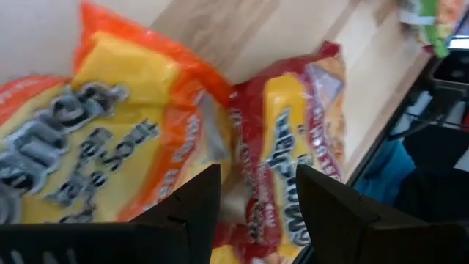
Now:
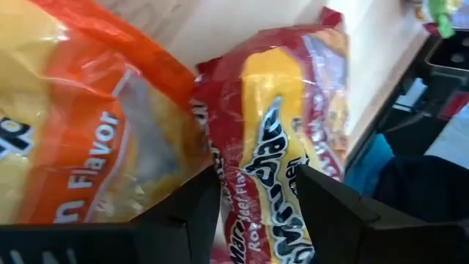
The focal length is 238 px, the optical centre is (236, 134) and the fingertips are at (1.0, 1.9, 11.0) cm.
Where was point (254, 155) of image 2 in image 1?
[272, 149]
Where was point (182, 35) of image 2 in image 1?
[234, 66]
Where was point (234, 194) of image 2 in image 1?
[256, 180]
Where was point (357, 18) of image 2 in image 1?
[363, 45]
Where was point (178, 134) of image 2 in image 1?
[230, 133]
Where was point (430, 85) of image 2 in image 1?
[435, 96]
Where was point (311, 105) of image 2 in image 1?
[311, 115]
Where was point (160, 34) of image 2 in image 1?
[221, 66]
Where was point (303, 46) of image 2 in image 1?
[306, 71]
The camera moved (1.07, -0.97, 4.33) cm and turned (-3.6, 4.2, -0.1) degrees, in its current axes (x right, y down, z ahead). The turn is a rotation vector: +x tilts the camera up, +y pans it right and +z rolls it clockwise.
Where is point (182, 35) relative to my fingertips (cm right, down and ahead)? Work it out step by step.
Same point in image 1: (234, 66)
Lens distortion: small
Corrected for the turn = (234, 66) rotated by (3.6, -4.2, 0.1) degrees = (216, 49)
Parallax in x = 216 - 182 = 34 px
Pixels from centre = 216 - 236 = -20 px
Depth = (focal length · move right - pixels from centre · move ahead) / parallax = (238 · 1.07 - (-20) · 4.33) / 34 = (254.66 - (-86.6)) / 34 = 341.26 / 34 = 10.0 cm
Right of the camera = (x - centre x) · depth / focal length = (182 - 236) · 10.0 / 238 = -2.3 cm
Down from the camera = (y - centre y) · depth / focal length = (35 - 134) · 10.0 / 238 = -4.2 cm
Offset = (right, down, depth) - fingertips = (-2.3, -4.2, 10.0) - (1.0, 1.9, 11.0) = (-3.3, -6.1, -1.0) cm
Between the fingers? no
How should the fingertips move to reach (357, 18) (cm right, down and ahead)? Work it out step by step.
Same point in image 1: (363, 45)
Lens distortion: small
Corrected for the turn = (363, 45) rotated by (3.6, -4.2, 0.1) degrees = (344, 31)
Parallax in x = 344 - 357 = -13 px
Pixels from centre = 344 - 236 = 108 px
Depth = (focal length · move right - pixels from centre · move ahead) / parallax = (238 · 1.07 - 108 · 4.33) / (-13) = (254.66 - 467.64) / (-13) = -212.98 / (-13) = 16.4 cm
Right of the camera = (x - centre x) · depth / focal length = (357 - 236) · 16.4 / 238 = 8.3 cm
Down from the camera = (y - centre y) · depth / focal length = (18 - 134) · 16.4 / 238 = -8.0 cm
Offset = (right, down, depth) - fingertips = (8.3, -8.0, 16.4) - (1.0, 1.9, 11.0) = (7.3, -9.9, 5.4) cm
Between the fingers? no
